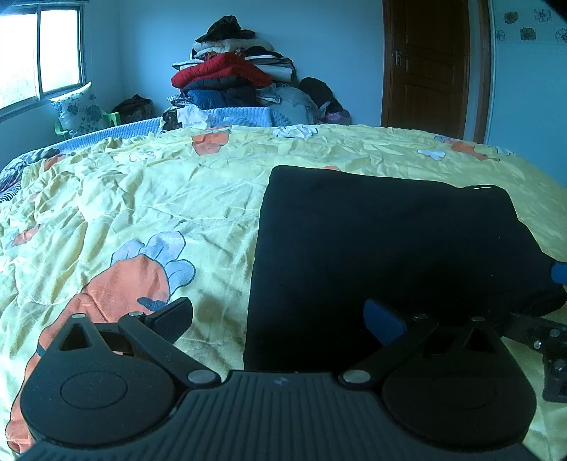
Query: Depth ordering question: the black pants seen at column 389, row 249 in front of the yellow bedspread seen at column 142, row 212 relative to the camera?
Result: Yes.
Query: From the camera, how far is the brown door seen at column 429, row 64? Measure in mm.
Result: That's 1656 mm.
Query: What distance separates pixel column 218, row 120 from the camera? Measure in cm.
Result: About 86.9 cm from the camera.
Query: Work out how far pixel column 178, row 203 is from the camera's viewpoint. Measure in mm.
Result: The camera is 283 mm from pixel column 178, row 203.
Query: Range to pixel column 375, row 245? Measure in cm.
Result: It's about 17.7 cm away.
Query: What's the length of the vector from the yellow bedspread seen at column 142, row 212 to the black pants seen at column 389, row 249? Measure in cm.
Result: ~25.1 cm
